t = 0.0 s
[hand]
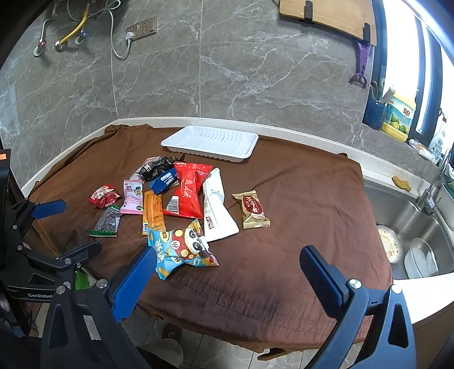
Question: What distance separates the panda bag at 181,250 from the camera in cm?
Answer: 21.6

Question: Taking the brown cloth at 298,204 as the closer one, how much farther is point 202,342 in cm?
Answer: 35.2

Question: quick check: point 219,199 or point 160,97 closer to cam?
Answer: point 219,199

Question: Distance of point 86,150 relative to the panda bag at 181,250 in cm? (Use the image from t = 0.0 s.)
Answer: 62.1

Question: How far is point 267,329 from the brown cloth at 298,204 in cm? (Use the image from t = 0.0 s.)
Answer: 25.9

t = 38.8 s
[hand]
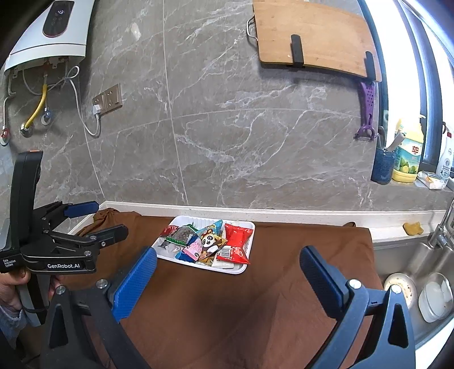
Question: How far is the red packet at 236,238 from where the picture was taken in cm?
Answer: 40.5

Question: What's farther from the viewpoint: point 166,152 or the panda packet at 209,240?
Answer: point 166,152

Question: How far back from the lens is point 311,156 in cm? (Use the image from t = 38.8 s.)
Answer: 41.8

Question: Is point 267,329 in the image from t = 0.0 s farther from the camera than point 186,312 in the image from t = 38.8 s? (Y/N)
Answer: N.

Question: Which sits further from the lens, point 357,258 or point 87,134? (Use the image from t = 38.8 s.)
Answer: point 87,134

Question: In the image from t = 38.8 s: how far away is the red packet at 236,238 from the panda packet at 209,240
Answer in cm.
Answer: 6.7

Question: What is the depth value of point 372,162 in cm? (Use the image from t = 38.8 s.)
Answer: 37.4

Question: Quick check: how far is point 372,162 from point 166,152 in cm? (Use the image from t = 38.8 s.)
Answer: 63.1

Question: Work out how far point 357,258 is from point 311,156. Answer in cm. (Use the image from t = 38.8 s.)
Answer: 31.7

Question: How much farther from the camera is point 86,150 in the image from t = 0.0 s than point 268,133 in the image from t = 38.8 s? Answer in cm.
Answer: 8.3

